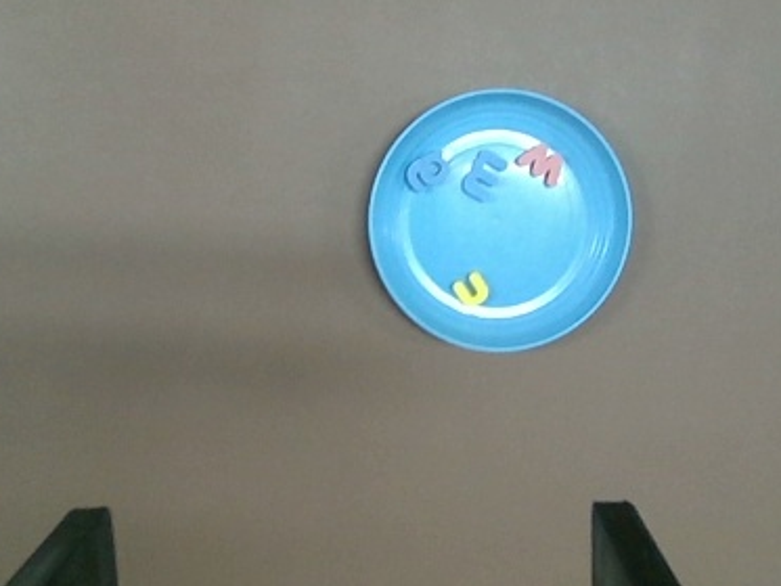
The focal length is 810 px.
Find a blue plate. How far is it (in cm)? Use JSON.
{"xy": [499, 212], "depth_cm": 62.5}
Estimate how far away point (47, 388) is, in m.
0.638
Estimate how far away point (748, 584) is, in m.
0.652
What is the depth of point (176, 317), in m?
0.634
